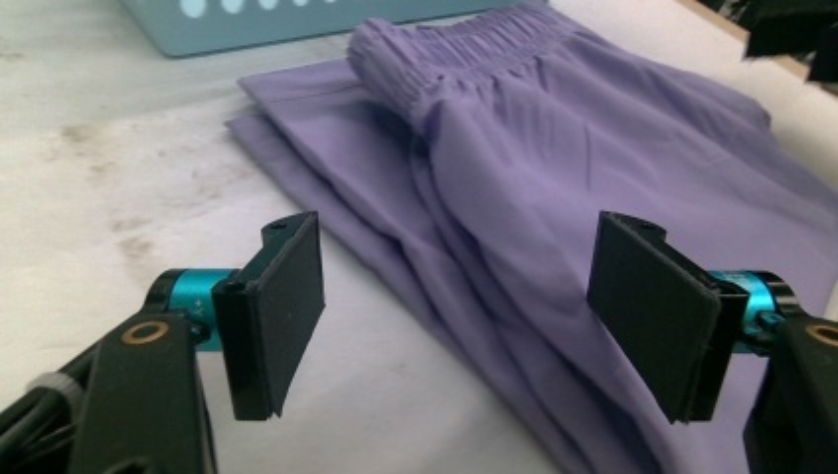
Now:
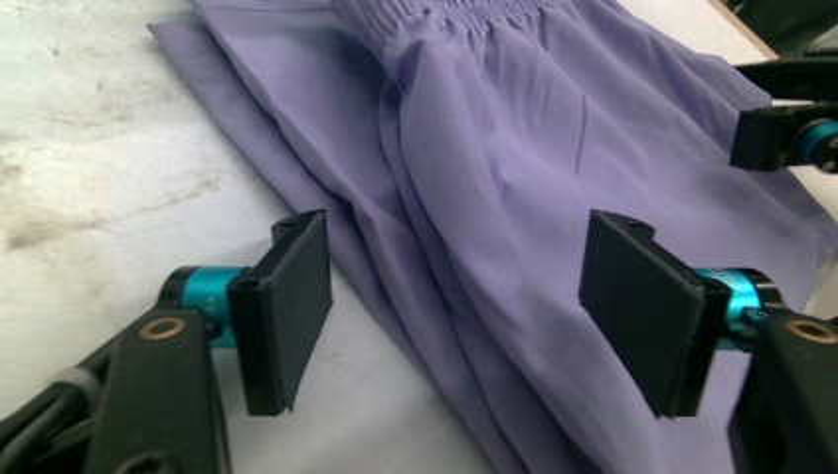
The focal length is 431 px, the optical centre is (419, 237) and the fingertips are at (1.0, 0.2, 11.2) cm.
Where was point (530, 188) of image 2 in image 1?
[550, 207]
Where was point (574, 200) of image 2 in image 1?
[589, 213]
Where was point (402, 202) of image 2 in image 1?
[441, 234]
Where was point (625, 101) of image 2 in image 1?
[625, 122]
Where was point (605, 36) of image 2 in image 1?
[599, 69]
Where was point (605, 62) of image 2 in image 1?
[603, 92]
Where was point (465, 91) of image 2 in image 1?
[484, 132]
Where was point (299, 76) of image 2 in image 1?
[344, 143]
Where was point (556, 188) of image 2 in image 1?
[572, 205]
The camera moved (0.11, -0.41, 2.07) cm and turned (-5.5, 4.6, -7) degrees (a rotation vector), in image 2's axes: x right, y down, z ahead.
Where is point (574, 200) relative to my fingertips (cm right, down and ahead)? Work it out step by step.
In image 1: (589, 213)
Lens distortion: small
Without the rotation = (589, 213) rotated by (5.5, -4.6, 7) degrees = (555, 191)
Parallax in x = 555 - 574 = -19 px
Pixels from centre = 555 - 419 = 136 px
Depth = (focal length * move right - pixels from centre * move ahead) / parallax = (431 * 0.11 - 136 * 2.07) / (-19) = (47.41 - 281.52) / (-19) = -234.11 / (-19) = 12.3 cm
Right of the camera = (x - centre x) * depth / focal length = (574 - 419) * 12.3 / 431 = 4.4 cm
Down from the camera = (y - centre y) * depth / focal length = (200 - 237) * 12.3 / 431 = -1.1 cm
Offset = (right, down, depth) - fingertips = (4.4, -1.1, 12.3) - (1.0, 0.2, 11.2) = (3.4, -1.3, 1.1) cm
Between the fingers? no
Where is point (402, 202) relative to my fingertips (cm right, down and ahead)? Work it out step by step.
In image 1: (441, 234)
Lens distortion: small
Without the rotation = (441, 234) rotated by (5.5, -4.6, 7) degrees = (409, 193)
Parallax in y = 193 - 202 = -9 px, too small to triangulate
Depth by eye: about 10.5 cm
Right of the camera = (x - centre x) * depth / focal length = (402 - 419) * 10.5 / 431 = -0.4 cm
Down from the camera = (y - centre y) * depth / focal length = (202 - 237) * 10.5 / 431 = -0.9 cm
Offset = (right, down, depth) - fingertips = (-0.4, -0.9, 10.5) - (1.0, 0.2, 11.2) = (-1.4, -1.1, -0.7) cm
Between the fingers? maybe
